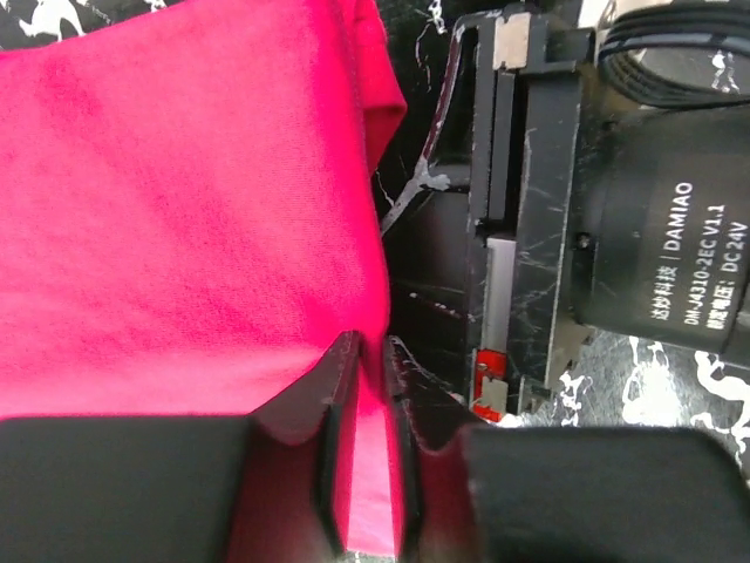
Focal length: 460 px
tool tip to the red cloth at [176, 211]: 0.079 m
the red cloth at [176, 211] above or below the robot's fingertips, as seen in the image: above
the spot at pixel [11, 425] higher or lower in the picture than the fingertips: lower
